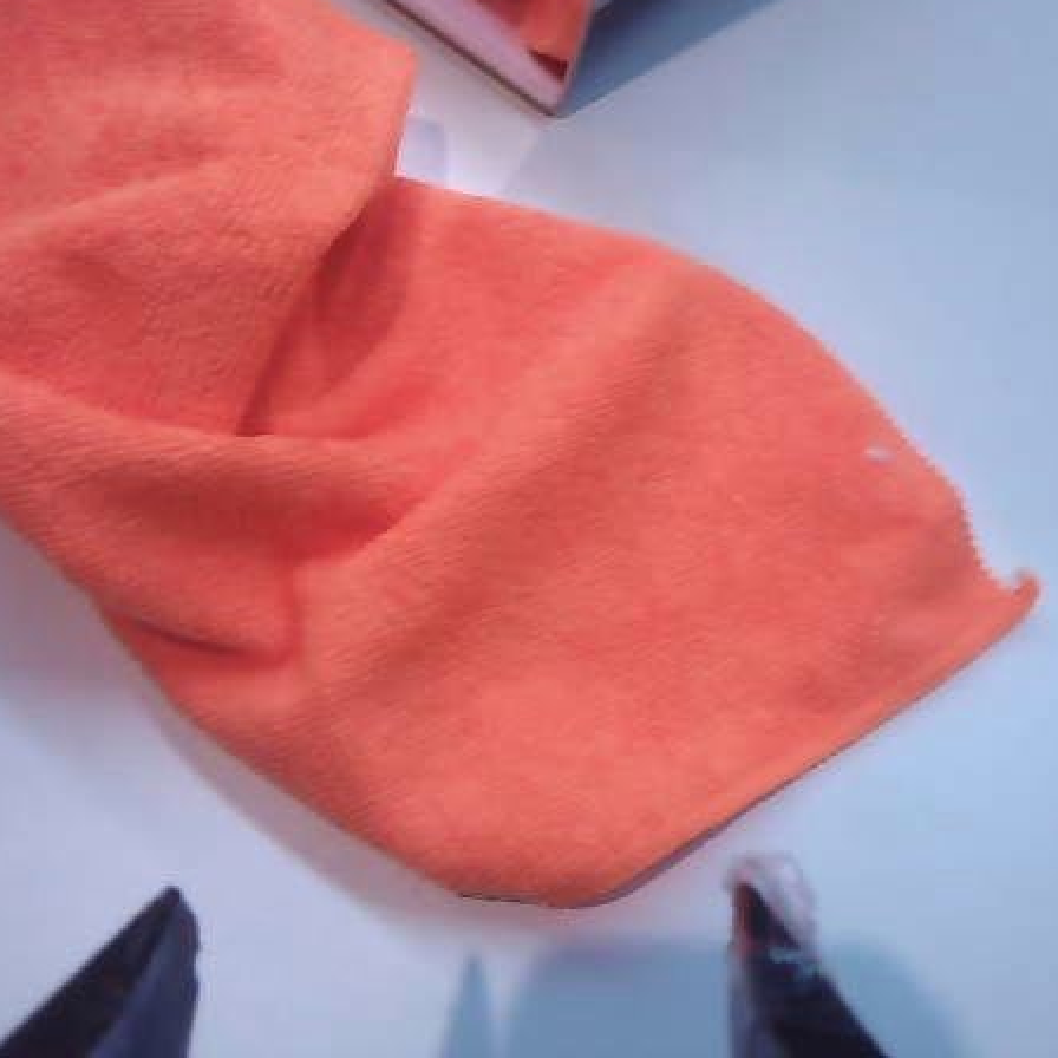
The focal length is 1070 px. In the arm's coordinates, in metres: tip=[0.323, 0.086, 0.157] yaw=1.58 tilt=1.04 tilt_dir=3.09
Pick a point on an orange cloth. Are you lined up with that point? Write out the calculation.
Orange cloth: at (480, 513)
Going straight down, the gripper lands at: (457, 985)
Error right in the image ≈ -0.001 m
Error up in the image ≈ 0.084 m
Image right, in the arm's axes = (cos(yaw), sin(yaw)) = (cos(1.58), sin(1.58)) = (-0.009, 1.000)
Image up, in the arm's axes = (-sin(yaw), cos(yaw)) = (-1.000, -0.009)
Move = error right · image right + error up · image up = -0.001 · (-0.009, 1.000) + 0.084 · (-1.000, -0.009) = (-0.084, -0.002) m
Target = tip + move = (0.323, 0.086) + (-0.084, -0.002) = (0.239, 0.084) m
Length of the move = √((-0.084)² + (-0.002)²) = 0.084 m
Lined up (within 0.02 m)? 0.084 ≥ 0.02, so no
